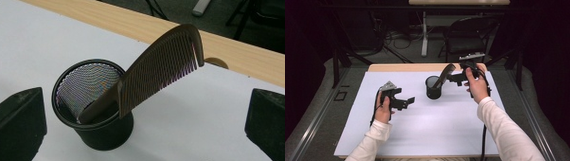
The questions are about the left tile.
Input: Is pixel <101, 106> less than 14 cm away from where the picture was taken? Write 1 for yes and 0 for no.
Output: 0
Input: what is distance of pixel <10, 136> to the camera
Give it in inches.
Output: 2.3 in
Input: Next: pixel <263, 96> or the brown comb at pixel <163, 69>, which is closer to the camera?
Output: Pixel <263, 96>
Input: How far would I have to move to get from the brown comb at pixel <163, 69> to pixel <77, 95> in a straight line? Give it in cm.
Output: 15.8 cm
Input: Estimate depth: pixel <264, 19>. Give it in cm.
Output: 80.6 cm
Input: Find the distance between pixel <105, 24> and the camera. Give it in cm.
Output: 46.0 cm
